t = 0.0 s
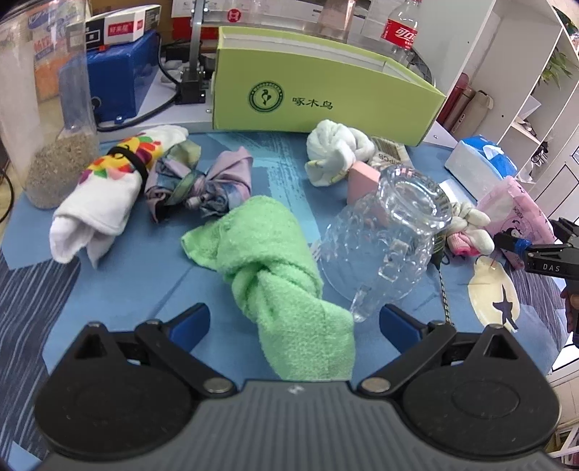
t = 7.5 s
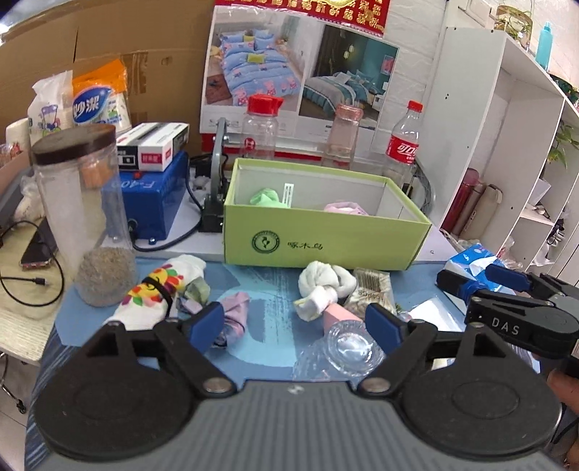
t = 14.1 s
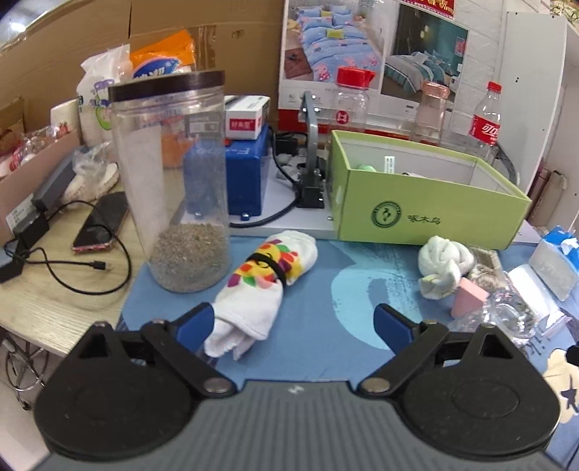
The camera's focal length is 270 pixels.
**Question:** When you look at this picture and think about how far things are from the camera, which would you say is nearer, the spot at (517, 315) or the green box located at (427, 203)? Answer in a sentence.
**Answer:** Of the green box located at (427, 203) and the spot at (517, 315), the one nearer the lens is the spot at (517, 315).

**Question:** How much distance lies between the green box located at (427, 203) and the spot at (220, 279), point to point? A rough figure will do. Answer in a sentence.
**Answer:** The Euclidean distance from the green box located at (427, 203) to the spot at (220, 279) measures 238 millimeters.

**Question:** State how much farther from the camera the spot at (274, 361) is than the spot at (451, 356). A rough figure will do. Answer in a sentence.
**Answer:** The front-to-back separation from the spot at (451, 356) back to the spot at (274, 361) is 120 millimeters.

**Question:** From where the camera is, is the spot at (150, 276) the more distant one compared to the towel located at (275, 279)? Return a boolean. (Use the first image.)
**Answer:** true

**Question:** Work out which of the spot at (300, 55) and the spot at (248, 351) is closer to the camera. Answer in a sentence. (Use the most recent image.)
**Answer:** In the comparison between the spot at (300, 55) and the spot at (248, 351), the closer to the camera is the spot at (248, 351).

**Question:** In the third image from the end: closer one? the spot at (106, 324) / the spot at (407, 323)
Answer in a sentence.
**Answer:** Measured from the camera, the closer of the spot at (106, 324) and the spot at (407, 323) is the spot at (407, 323).

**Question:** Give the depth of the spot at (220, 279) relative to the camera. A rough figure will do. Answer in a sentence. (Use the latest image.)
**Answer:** The spot at (220, 279) sits 264 millimeters from the camera.

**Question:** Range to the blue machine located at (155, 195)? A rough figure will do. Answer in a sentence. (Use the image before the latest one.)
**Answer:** From the lens, the blue machine located at (155, 195) is about 313 millimeters away.

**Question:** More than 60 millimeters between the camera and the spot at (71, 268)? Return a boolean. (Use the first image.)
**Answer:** true

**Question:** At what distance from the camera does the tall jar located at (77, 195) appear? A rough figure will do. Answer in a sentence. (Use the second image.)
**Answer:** The estimated depth of the tall jar located at (77, 195) from the camera is 179 millimeters.

